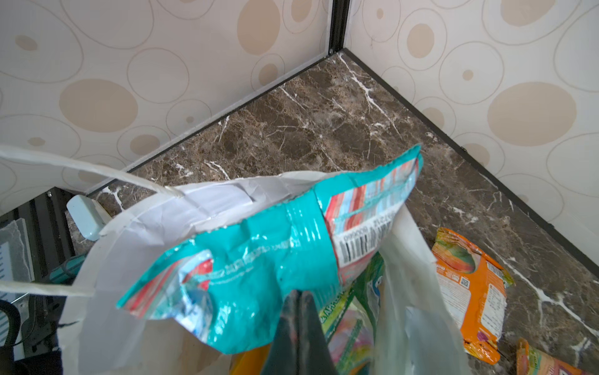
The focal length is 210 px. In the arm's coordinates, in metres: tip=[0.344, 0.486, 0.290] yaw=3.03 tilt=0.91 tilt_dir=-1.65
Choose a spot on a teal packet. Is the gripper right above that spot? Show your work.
Teal packet: at (259, 259)
Spot straight below the gripper: (304, 296)
Gap right in the picture ≈ -0.014 m
Gap up in the picture ≈ 0.017 m
Picture right, in the arm's axes = (cos(yaw), sin(yaw)) = (cos(3.03), sin(3.03)) = (-0.994, 0.111)
Picture up, in the arm's axes = (-sin(yaw), cos(yaw)) = (-0.111, -0.994)
Move = gap right × picture right + gap up × picture up = -0.014 × (-0.994, 0.111) + 0.017 × (-0.111, -0.994) = (0.012, -0.018) m
New position = tip + move = (0.344, 0.486) + (0.012, -0.018) = (0.356, 0.468) m
Length of the move = √(0.012² + (-0.018)²) = 0.022 m
Lined up (within 0.02 m)? 0.022 ≥ 0.02, so no
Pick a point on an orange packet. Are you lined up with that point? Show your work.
Orange packet: at (469, 282)
Spot straight below the gripper: (304, 296)
Gap right in the picture ≈ 0.241 m
Gap up in the picture ≈ 0.017 m
Picture right, in the arm's axes = (cos(yaw), sin(yaw)) = (cos(3.03), sin(3.03)) = (-0.994, 0.111)
Picture up, in the arm's axes = (-sin(yaw), cos(yaw)) = (-0.111, -0.994)
Move = gap right × picture right + gap up × picture up = 0.241 × (-0.994, 0.111) + 0.017 × (-0.111, -0.994) = (-0.241, 0.010) m
New position = tip + move = (0.344, 0.486) + (-0.241, 0.010) = (0.103, 0.496) m
Length of the move = √((-0.241)² + 0.010²) = 0.241 m
Lined up (within 0.02 m)? 0.241 ≥ 0.02, so no
